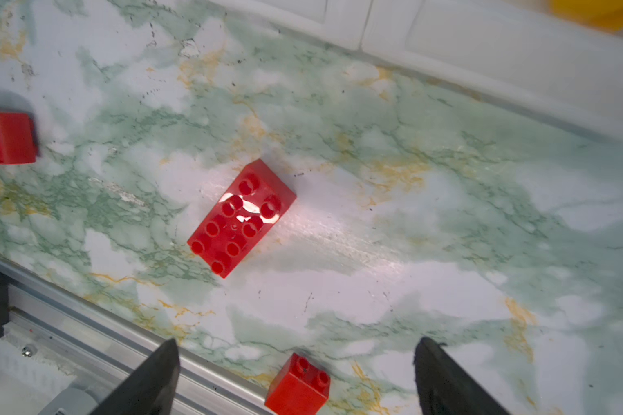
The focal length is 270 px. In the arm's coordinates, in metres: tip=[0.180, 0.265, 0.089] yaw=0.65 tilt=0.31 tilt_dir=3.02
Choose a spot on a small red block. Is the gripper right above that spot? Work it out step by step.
Small red block: pixel (297, 391)
Going straight down, the gripper lands at: (320, 251)
Error right in the image ≈ -0.012 m
Error up in the image ≈ -0.092 m
Image right, in the arm's axes = (cos(yaw), sin(yaw)) = (cos(0.65), sin(0.65)) = (0.796, 0.605)
Image up, in the arm's axes = (-sin(yaw), cos(yaw)) = (-0.605, 0.796)
Move = error right · image right + error up · image up = -0.012 · (0.796, 0.605) + (-0.092) · (-0.605, 0.796) = (0.046, -0.080) m
Target = tip + move = (0.180, 0.265) + (0.046, -0.080) = (0.226, 0.185) m
Length of the move = √(0.046² + (-0.080)²) = 0.092 m
Lined up (within 0.02 m)? 0.092 ≥ 0.02, so no
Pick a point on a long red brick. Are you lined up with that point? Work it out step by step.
Long red brick: pixel (241, 224)
Going straight down, the gripper lands at: (320, 251)
Error right in the image ≈ -0.043 m
Error up in the image ≈ 0.019 m
Image right, in the arm's axes = (cos(yaw), sin(yaw)) = (cos(0.65), sin(0.65)) = (0.796, 0.605)
Image up, in the arm's axes = (-sin(yaw), cos(yaw)) = (-0.605, 0.796)
Move = error right · image right + error up · image up = -0.043 · (0.796, 0.605) + 0.019 · (-0.605, 0.796) = (-0.046, -0.011) m
Target = tip + move = (0.180, 0.265) + (-0.046, -0.011) = (0.134, 0.254) m
Length of the move = √((-0.046)² + (-0.011)²) = 0.047 m
Lined up (within 0.02 m)? 0.047 ≥ 0.02, so no
